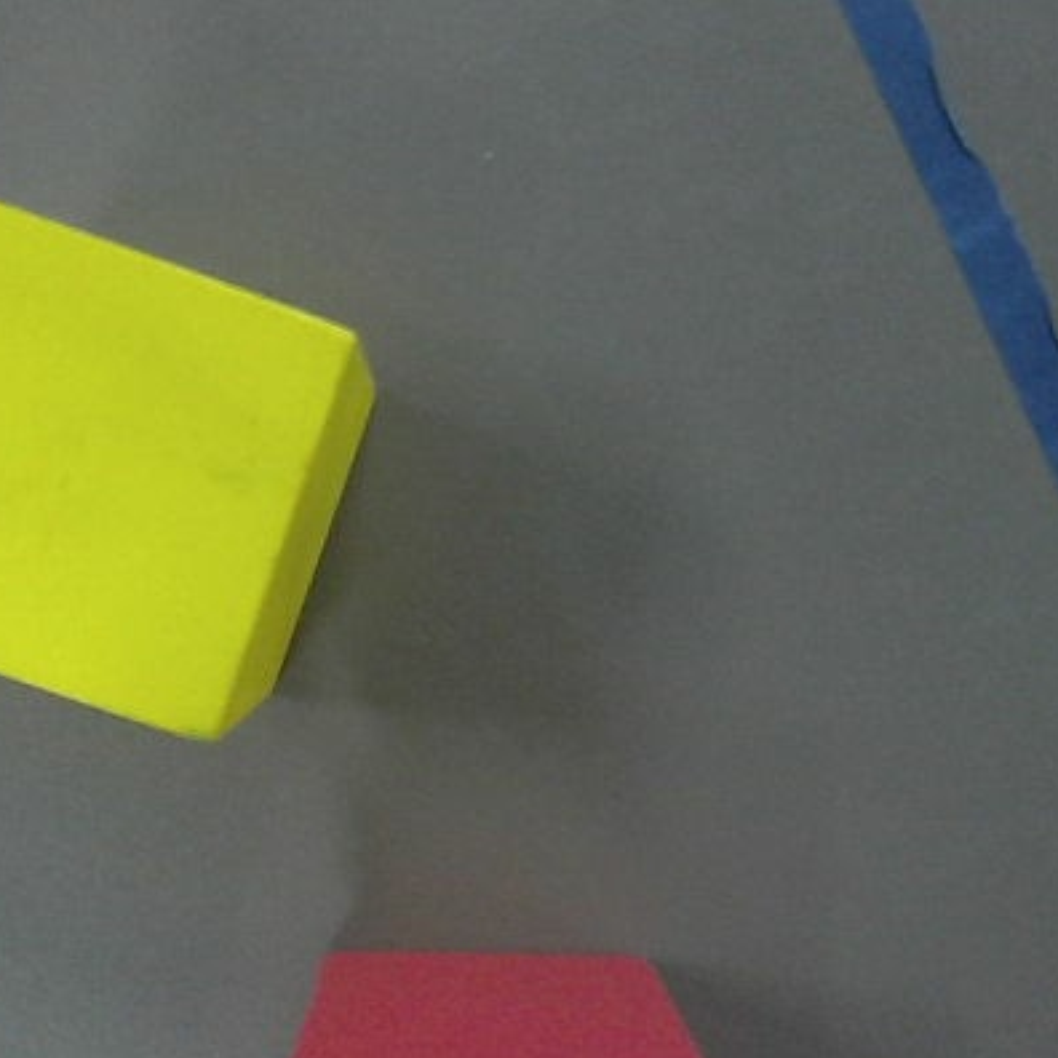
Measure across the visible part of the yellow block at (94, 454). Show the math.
Actual size ≈ 5.0 cm
Endpoints: (14, 681), (163, 260)
Size in the image = √((163 − 14)² + (681 − 260)²) = 447 px
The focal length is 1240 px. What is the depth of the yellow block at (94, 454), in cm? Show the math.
Distance = focal length × actual size / size in the image = 1240 × 5.0 / 447 = 13.9 cm
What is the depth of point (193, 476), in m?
0.139
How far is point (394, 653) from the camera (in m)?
0.188
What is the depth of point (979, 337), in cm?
18.7
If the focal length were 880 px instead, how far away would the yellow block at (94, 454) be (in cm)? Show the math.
Distance = focal length × actual size / size in the image = 880 × 5.0 / 447 = 9.8 cm
